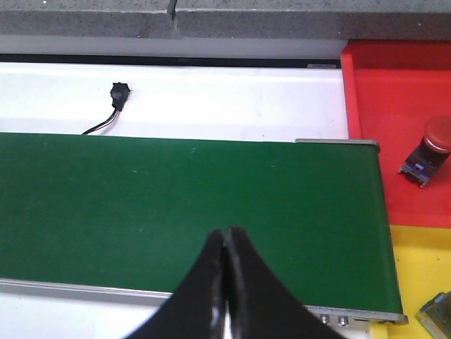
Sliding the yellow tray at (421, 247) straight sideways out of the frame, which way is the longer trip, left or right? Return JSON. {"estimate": "left"}
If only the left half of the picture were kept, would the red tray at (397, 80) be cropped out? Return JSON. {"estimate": "yes"}
